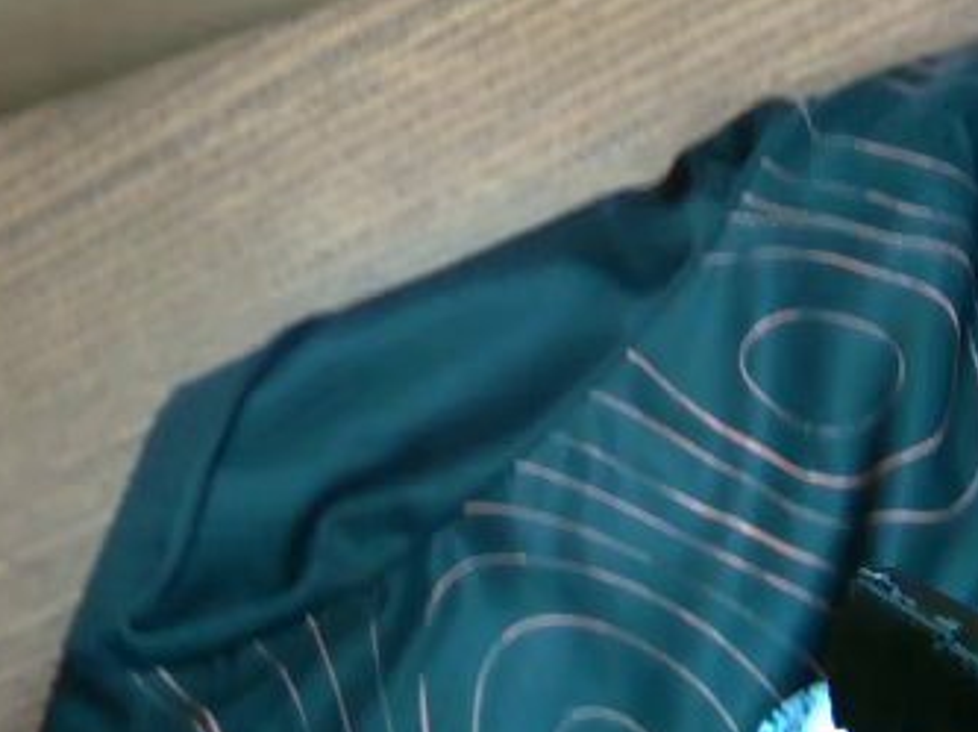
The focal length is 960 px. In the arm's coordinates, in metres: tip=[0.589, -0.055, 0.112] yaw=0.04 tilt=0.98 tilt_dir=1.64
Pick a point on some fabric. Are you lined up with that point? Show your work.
Fabric: pixel (923, 348)
Going straight down, the gripper lands at: (408, 704)
Error right in the image ≈ 0.116 m
Error up in the image ≈ 0.070 m
Image right, in the arm's axes = (cos(yaw), sin(yaw)) = (cos(0.04), sin(0.04)) = (0.999, 0.040)
Image up, in the arm's axes = (-sin(yaw), cos(yaw)) = (-0.040, 0.999)
Move = error right × image right + error up × image up = 0.116 × (0.999, 0.040) + 0.070 × (-0.040, 0.999) = (0.113, 0.075) m
Target = tip + move = (0.589, -0.055) + (0.113, 0.075) = (0.702, 0.020) m
Length of the move = √(0.113² + 0.075²) = 0.136 m
Lined up (within 0.02 m)? 0.136 ≥ 0.02, so no
